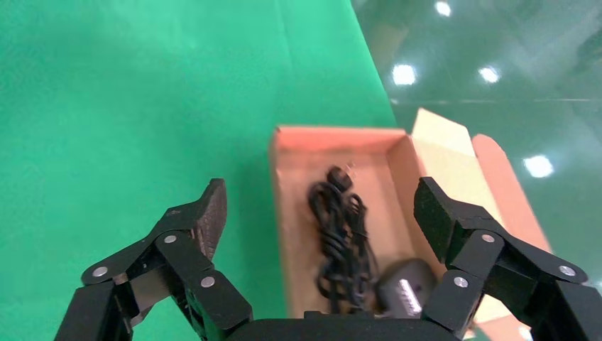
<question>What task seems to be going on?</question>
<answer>The gripper seems to be packing items into an open box or taking them out of it.</answer>
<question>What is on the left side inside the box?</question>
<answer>It is a bundled black cable.</answer>
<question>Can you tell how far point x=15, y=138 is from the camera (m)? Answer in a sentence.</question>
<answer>It's about 0.303 m away.</answer>
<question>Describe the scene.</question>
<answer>A black two-fingered gripper is held over an open, pinkish-orange box containing a bundled black cable and a rounded black object. The box sits on a bright green surface. A shiny, darker green floor reflecting lights is visible at the upper right.</answer>
